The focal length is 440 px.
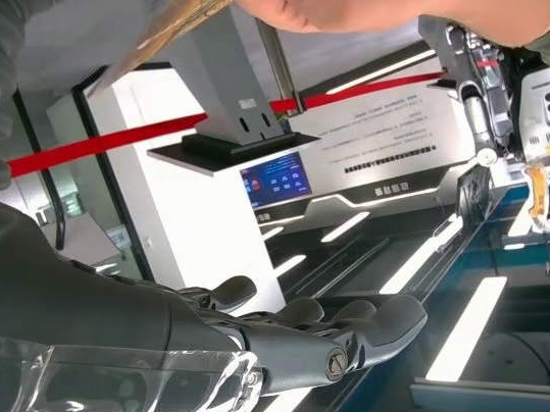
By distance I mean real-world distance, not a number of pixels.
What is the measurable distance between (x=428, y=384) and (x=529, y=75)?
1767mm

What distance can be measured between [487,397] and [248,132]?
6.228 feet

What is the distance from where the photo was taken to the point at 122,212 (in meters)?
3.685

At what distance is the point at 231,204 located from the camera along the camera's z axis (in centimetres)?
382.4

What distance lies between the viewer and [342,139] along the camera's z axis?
6.648 metres

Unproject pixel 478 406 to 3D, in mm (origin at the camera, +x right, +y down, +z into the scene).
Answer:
(1078, 1064, 2249)

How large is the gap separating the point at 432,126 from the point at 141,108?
14.533 feet

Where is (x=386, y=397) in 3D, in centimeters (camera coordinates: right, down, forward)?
(70.0, 119.8, 270.5)

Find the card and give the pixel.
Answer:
[193,4]

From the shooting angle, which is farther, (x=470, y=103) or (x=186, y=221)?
(x=186, y=221)

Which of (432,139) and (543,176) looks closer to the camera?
(543,176)

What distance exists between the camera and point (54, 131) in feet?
13.208

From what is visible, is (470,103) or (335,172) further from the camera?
(335,172)

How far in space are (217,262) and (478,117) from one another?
7.861 ft

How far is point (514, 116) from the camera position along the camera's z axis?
173.9cm

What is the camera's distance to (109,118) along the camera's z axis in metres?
3.503

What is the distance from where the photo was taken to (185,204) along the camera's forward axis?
3518 millimetres

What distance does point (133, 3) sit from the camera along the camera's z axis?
2518mm
